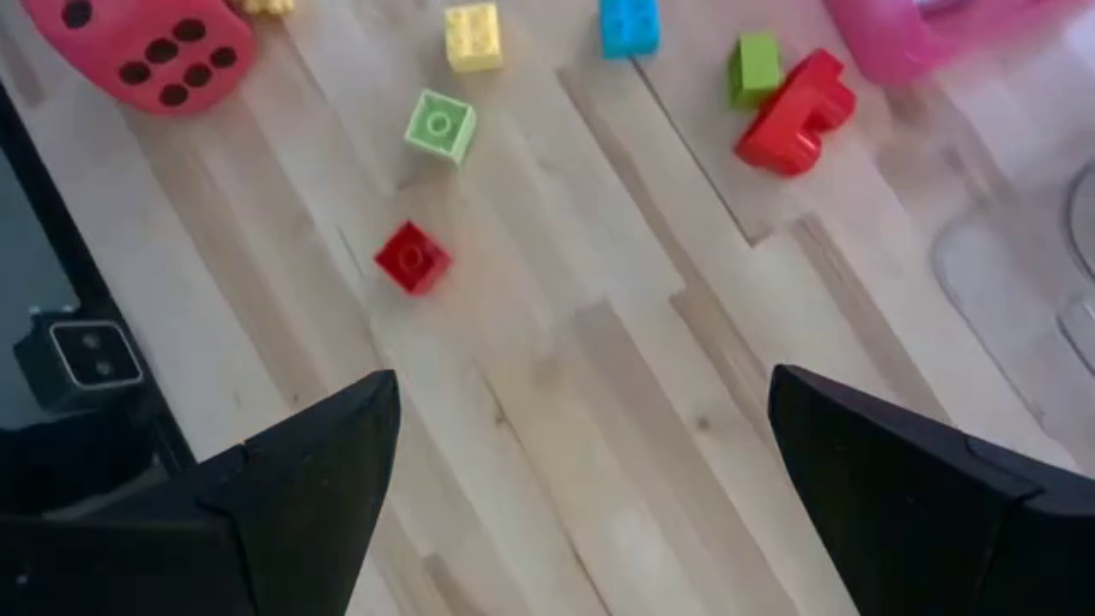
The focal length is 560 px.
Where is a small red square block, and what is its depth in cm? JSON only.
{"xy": [413, 257], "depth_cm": 32.4}
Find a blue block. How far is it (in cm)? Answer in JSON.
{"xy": [618, 24], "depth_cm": 32.1}
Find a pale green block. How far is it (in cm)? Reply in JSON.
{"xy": [442, 118], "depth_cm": 32.8}
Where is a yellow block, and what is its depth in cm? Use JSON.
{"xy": [473, 35], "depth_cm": 33.0}
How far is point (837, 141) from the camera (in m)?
0.328
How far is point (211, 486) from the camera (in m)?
0.063
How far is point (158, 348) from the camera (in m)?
0.355
